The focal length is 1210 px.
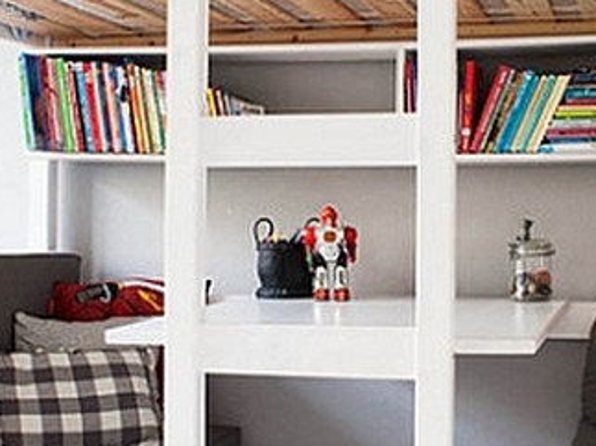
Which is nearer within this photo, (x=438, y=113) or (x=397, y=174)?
(x=438, y=113)

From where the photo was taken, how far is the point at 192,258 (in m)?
2.25

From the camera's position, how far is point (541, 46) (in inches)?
123

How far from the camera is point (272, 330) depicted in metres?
2.21

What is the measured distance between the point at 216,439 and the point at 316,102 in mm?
984

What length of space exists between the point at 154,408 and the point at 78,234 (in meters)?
0.89

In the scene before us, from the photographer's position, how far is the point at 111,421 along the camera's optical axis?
2852 mm

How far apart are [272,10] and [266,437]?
1.21 m

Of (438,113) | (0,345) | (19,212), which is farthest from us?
(19,212)

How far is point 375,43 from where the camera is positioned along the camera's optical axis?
10.5 ft

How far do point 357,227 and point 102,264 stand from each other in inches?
31.3

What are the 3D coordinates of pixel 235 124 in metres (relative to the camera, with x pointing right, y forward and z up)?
(-0.12, 2.25, 0.18)

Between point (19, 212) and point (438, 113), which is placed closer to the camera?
point (438, 113)

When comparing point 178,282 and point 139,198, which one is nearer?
point 178,282

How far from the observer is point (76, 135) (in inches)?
133

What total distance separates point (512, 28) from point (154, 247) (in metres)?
1.23

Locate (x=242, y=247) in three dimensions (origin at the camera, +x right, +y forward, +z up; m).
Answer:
(-0.16, 3.52, -0.07)

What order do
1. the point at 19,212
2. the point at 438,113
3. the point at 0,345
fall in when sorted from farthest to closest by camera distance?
the point at 19,212
the point at 0,345
the point at 438,113

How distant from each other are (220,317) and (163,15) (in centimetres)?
117

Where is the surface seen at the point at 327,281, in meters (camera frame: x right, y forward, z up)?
(0.08, 3.18, -0.15)

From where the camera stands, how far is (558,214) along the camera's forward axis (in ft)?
10.6

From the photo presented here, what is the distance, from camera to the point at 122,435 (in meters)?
2.84

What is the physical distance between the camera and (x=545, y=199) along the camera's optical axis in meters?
3.25
